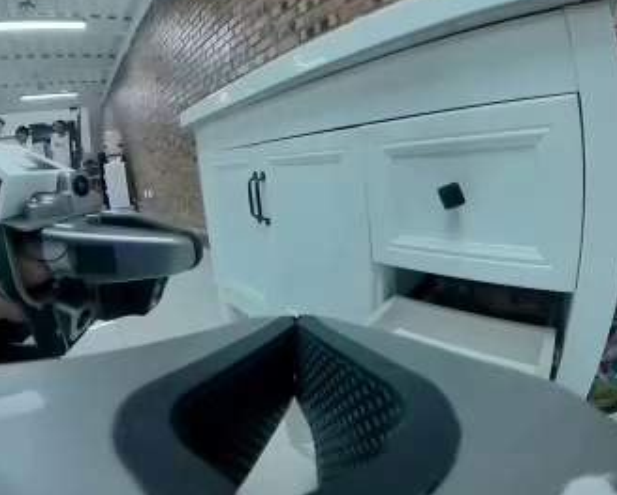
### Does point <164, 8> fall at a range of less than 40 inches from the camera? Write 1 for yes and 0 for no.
0

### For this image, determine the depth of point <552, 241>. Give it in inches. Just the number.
10.7

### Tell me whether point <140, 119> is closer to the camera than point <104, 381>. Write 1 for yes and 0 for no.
0

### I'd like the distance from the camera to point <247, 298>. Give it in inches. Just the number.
33.3

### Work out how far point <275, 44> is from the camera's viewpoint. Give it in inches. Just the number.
39.9

